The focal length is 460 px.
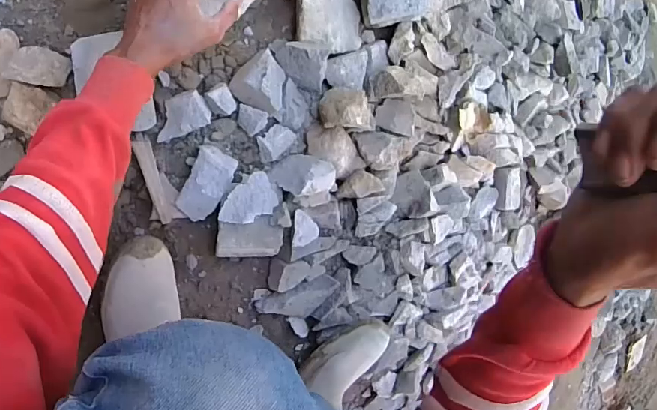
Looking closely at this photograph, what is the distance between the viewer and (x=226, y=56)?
0.636 metres

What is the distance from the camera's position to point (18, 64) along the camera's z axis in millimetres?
468

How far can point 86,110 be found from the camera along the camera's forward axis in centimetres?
34.8

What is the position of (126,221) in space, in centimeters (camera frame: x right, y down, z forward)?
(-28.7, 3.0, 62.0)

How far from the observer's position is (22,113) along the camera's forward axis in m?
0.506

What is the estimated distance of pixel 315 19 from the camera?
633 millimetres

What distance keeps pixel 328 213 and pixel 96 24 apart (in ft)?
1.413

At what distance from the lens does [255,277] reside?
67.1 cm

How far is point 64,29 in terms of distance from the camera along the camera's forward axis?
53.2cm

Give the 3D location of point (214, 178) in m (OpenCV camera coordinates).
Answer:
(-0.153, -0.035, 0.605)

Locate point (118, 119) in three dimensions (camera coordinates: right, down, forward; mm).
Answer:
(-183, -73, 370)

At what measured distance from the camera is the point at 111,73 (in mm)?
368

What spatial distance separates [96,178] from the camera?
1.171 ft

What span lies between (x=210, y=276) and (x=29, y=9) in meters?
0.474
